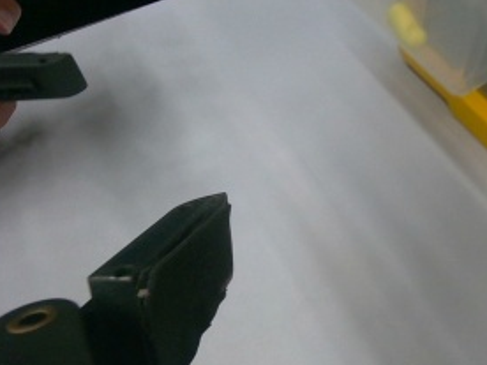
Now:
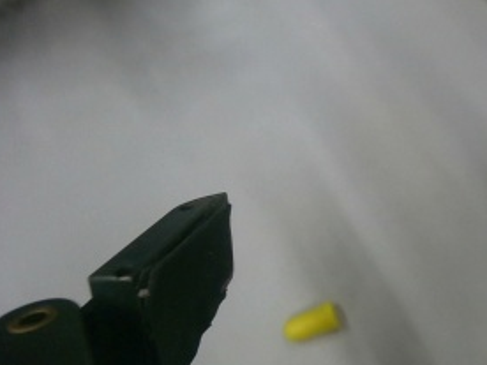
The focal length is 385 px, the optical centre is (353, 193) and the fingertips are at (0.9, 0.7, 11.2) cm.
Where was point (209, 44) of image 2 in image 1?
[189, 174]
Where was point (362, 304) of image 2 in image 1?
out of view
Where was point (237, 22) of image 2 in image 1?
[214, 152]
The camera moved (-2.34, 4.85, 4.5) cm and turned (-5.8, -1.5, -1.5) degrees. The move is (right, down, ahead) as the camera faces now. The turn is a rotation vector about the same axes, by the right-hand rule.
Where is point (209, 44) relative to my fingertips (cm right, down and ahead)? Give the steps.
In image 1: (189, 174)
Lens distortion: small
Without the rotation = (189, 174) rotated by (5.8, 1.5, 1.5) degrees = (200, 131)
Parallax in y = 131 − 44 = 87 px
Pixels from centre = 131 − 193 = -62 px
Depth = (focal length × move down − pixels from centre × move ahead) ÷ parallax = (385 × 4.85 − (-62) × 4.5) ÷ 87 = (1867.25 − (-279)) ÷ 87 = 2146.25 ÷ 87 = 24.7 cm
Right of the camera ≈ -9.4 cm
Down from the camera ≈ -9.6 cm
Offset = (right, down, depth) − fingertips = (-9.4, -9.6, 24.7) − (0.9, 0.7, 11.2) = (-10.3, -10.3, 13.5) cm
Between the fingers? no
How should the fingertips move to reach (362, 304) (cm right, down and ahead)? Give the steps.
In image 1: out of view, so can't triangulate
Estimated depth ≈ 18.2 cm
Right of the camera = (x − centre x) × depth ÷ focal length = (362 − 353) × 18.2 ÷ 385 = 0.4 cm
Down from the camera = (y − centre y) × depth ÷ focal length = (304 − 193) × 18.2 ÷ 385 = 5.2 cm
Offset = (right, down, depth) − fingertips = (0.4, 5.2, 18.2) − (0.9, 0.7, 11.2) = (-0.5, 4.5, 7.0) cm
Between the fingers? no
